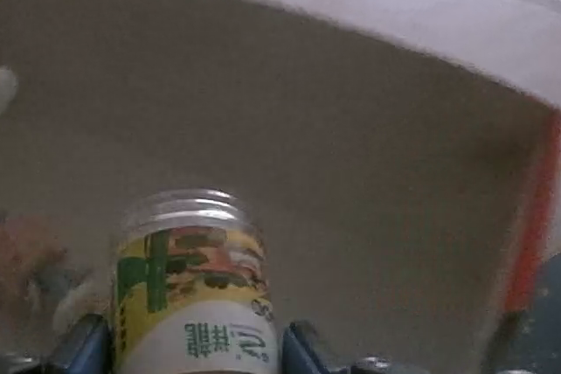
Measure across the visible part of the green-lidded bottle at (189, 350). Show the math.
Real size ~ 3.3 cm
Opposite edges: (114, 350), (280, 350)
Size in the image = 280 - 114 = 166 px
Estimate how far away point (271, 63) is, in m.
0.256
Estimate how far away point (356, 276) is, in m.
0.279
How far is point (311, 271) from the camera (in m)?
0.283
